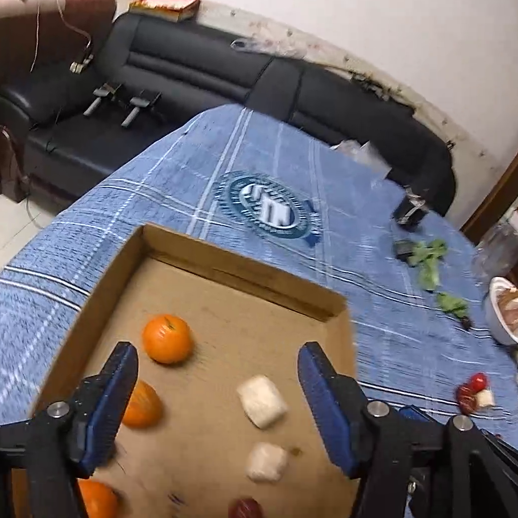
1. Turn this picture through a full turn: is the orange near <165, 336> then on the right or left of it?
Left.
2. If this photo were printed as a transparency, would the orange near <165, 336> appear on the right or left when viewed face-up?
Left.
